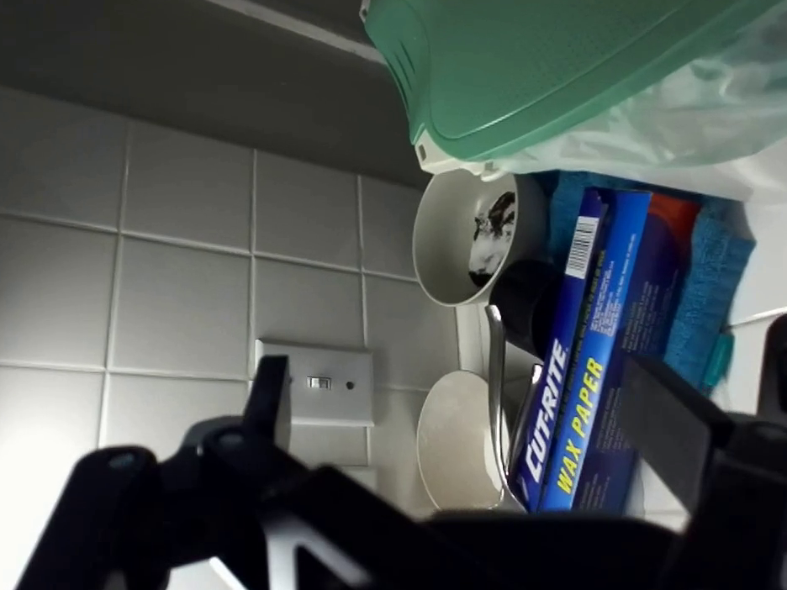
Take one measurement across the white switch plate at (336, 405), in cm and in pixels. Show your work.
True span ≈ 6.7 cm
Edges: (310, 424), (318, 347)
Apparent span = sqrt((318 - 310)^2 + (424 - 347)^2) = 77 px
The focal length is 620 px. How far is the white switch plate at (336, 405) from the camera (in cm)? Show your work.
Distance from the camera = focal length * true span / apparent span = 620 * 6.7 / 77 = 53.9 cm
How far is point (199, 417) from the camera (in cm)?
48.2
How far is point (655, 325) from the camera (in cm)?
40.3
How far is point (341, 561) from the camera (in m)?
0.081
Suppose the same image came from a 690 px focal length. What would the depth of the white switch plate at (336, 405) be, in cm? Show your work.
Distance from the camera = focal length * true span / apparent span = 690 * 6.7 / 77 = 60.0 cm
